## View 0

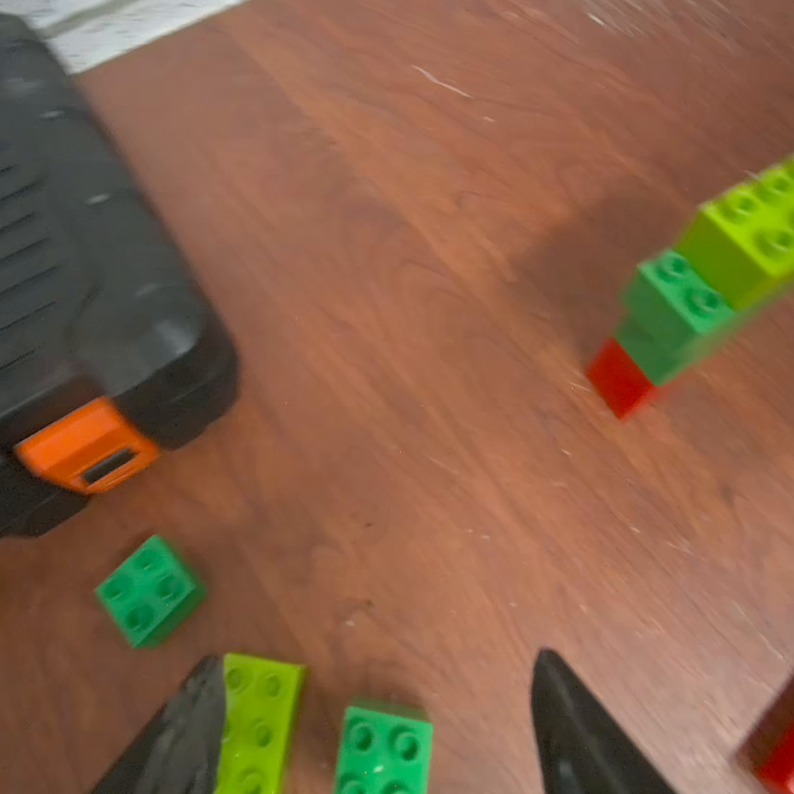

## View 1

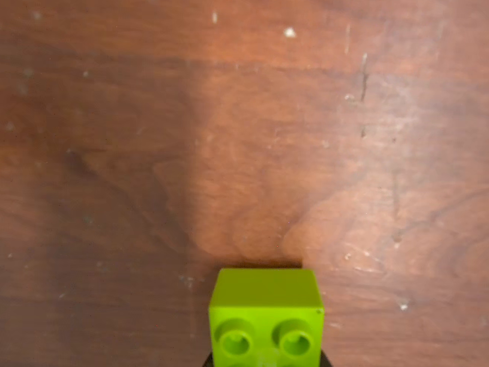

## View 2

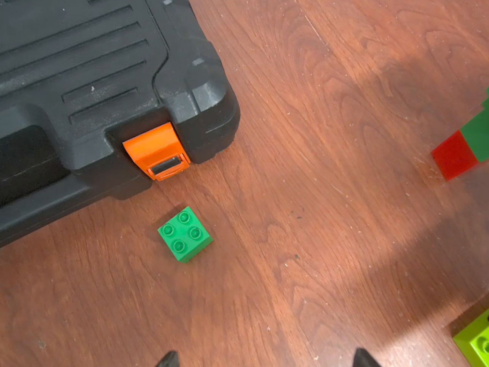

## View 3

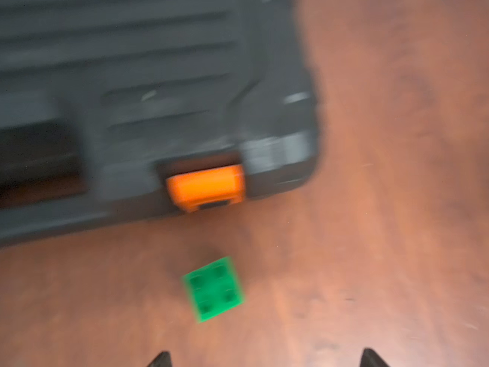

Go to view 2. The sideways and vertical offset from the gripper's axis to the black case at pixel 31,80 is 16.6 cm left and 8.7 cm up.
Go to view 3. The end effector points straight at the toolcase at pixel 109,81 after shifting 8.0 cm left and 8.7 cm up.
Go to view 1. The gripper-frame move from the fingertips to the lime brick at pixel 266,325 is 0.1 cm left, 2.9 cm up and 1.1 cm back.
